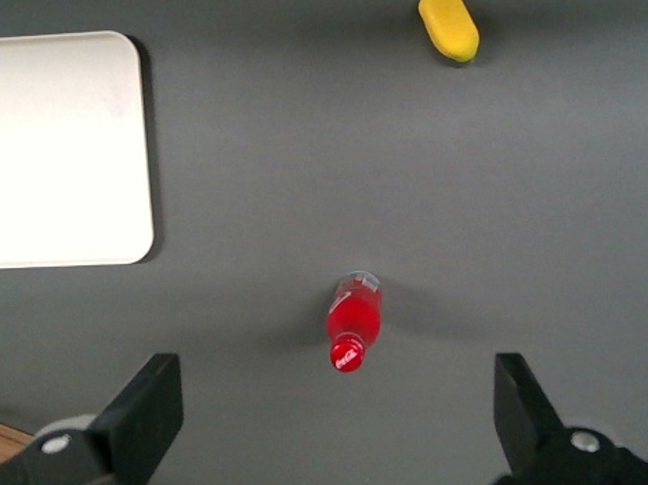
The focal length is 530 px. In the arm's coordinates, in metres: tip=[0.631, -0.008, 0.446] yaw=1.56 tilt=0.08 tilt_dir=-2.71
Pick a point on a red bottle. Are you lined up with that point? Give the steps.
Red bottle: at (354, 314)
Where the gripper would land: (373, 203)
Error right in the image: about -0.016 m
Error up in the image: about -0.088 m
Image right, in the arm's axes = (cos(yaw), sin(yaw)) = (cos(1.56), sin(1.56)) = (0.011, 1.000)
Image up, in the arm's axes = (-sin(yaw), cos(yaw)) = (-1.000, 0.011)
Move = error right * image right + error up * image up = -0.016 * (0.011, 1.000) + (-0.088) * (-1.000, 0.011) = (0.088, -0.017) m
New position = tip + move = (0.631, -0.008) + (0.088, -0.017) = (0.719, -0.025) m
Length of the move = sqrt(0.088^2 + (-0.017)^2) = 0.090 m
Lined up (within 0.02 m)? 0.090 >= 0.02, so no
